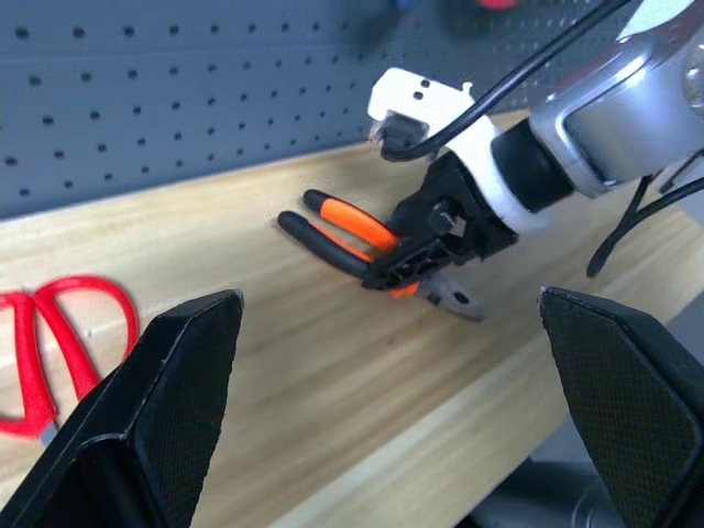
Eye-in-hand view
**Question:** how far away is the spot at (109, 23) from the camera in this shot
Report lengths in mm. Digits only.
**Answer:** 244

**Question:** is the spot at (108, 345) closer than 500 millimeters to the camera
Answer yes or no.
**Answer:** yes

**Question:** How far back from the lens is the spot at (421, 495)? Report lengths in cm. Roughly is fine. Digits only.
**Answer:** 25

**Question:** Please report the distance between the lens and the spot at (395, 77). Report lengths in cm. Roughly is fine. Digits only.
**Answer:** 23

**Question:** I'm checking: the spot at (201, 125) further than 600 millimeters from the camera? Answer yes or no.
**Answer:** no

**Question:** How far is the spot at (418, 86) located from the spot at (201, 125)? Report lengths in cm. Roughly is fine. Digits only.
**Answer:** 19

